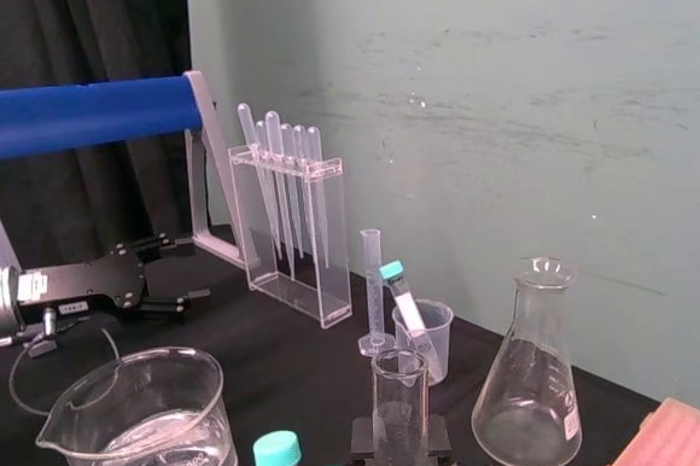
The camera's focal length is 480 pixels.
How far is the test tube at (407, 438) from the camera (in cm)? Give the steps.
Actual size ~ 1.7 cm
Endpoints: (373, 439), (428, 438)
Apparent size = sqrt((428 - 373)**2 + (439 - 438)**2) = 55 px
Distance from the camera = focal length * actual size / apparent size = 480 * 1.7 / 55 = 14.8 cm
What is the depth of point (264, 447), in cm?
22.4
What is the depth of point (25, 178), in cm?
101.4
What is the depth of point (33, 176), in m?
1.009
